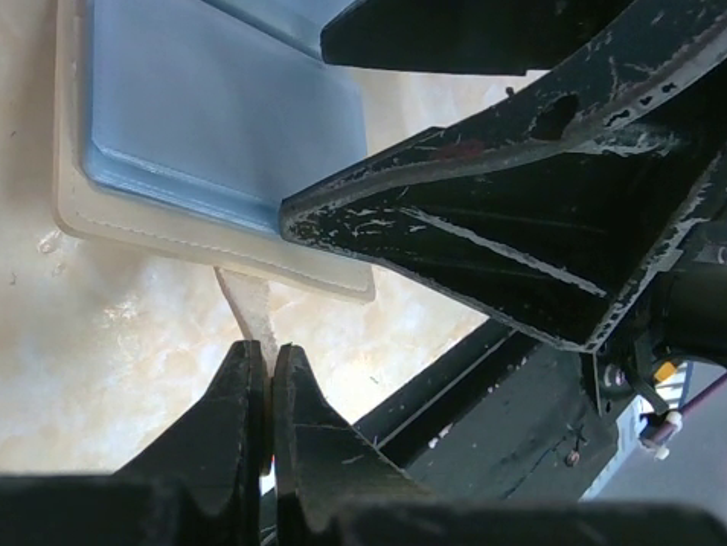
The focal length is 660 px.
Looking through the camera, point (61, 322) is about 0.169 m away.
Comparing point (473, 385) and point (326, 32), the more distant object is point (473, 385).
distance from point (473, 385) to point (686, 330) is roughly 0.170 m
